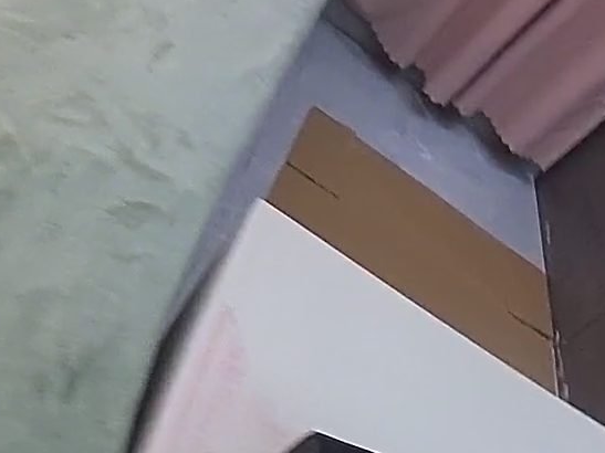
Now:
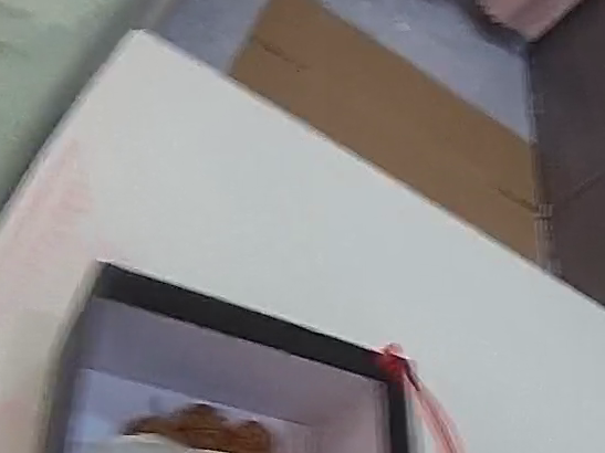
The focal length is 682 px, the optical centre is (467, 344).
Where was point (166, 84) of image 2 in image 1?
[292, 254]
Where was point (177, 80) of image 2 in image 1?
[298, 250]
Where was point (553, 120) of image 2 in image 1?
[563, 249]
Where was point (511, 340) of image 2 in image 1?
out of view
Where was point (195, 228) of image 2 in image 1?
[328, 386]
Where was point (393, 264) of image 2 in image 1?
[476, 415]
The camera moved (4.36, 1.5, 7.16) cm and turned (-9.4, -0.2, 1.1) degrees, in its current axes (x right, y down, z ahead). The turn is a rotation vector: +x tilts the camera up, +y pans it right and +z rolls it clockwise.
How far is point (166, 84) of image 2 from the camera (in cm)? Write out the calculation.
Match in image 1: (292, 254)
Lens distortion: too large to triangulate
Estimated depth ≈ 27.9 cm
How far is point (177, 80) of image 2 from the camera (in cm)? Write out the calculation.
Match in image 1: (298, 250)
Lens distortion: too large to triangulate
Estimated depth ≈ 28.5 cm
